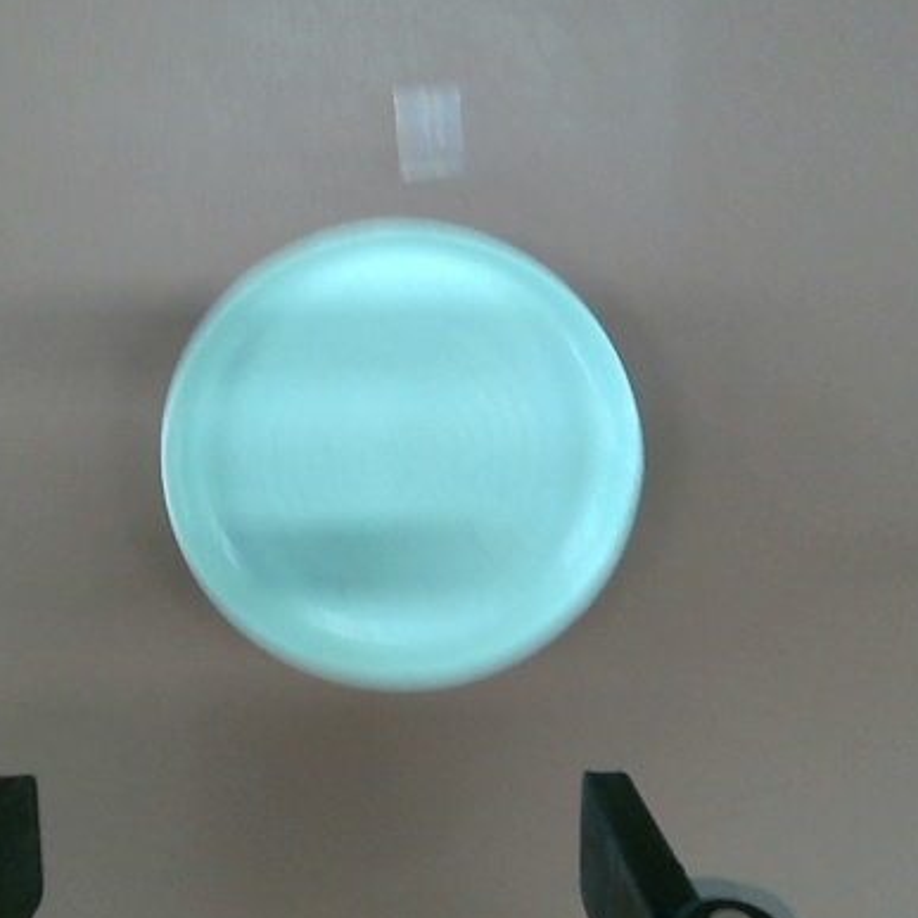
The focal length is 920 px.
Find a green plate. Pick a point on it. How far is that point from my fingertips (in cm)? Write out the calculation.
Where the fingertips would meet: pixel (310, 794), depth ≈ 16.4 cm
Green plate: pixel (399, 435), depth ≈ 36.8 cm
Forward = object depth - fingertip depth = 36.8 - 16.4 = 20.4 cm
Right of the fingertips ≈ 2.3 cm
Down from the fingertips ≈ -6.7 cm
Straight-line distance = √(forward² + right² + down²) = √(20.4² + 2.3² + (-6.7)²) = 21.6 cm
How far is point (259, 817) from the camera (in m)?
0.418
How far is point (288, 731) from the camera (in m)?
0.406
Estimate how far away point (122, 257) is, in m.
0.349
